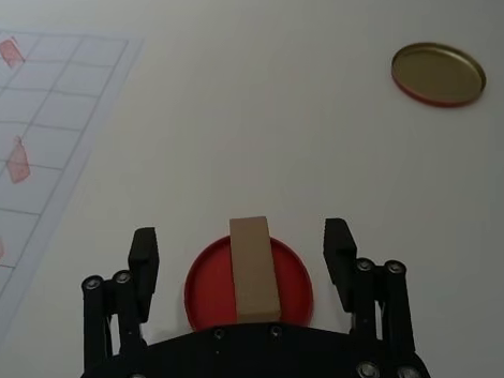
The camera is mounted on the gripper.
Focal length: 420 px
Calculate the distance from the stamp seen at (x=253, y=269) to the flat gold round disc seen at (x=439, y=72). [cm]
22.2 centimeters

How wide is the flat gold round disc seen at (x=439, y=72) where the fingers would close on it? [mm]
68 millimeters

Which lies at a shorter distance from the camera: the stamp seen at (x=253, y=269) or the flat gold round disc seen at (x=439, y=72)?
the stamp

